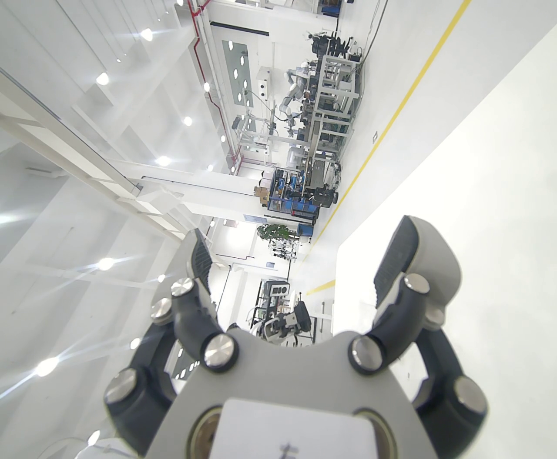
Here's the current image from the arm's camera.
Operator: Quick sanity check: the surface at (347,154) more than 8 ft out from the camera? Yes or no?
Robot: Yes.
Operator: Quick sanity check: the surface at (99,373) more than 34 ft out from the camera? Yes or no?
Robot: No.
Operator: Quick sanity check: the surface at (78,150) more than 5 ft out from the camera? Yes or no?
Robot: Yes.
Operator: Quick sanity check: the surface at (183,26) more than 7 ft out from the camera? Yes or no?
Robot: Yes.
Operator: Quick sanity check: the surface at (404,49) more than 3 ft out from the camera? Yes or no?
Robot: Yes.
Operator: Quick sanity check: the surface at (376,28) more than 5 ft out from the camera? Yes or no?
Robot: Yes.
